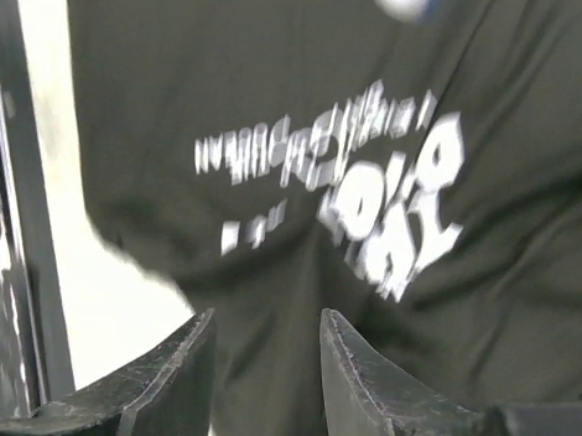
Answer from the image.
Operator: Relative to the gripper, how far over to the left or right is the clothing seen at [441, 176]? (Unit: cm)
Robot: It's 11.9cm right.
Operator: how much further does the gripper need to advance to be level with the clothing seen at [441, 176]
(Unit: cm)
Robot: Approx. 19.5cm.
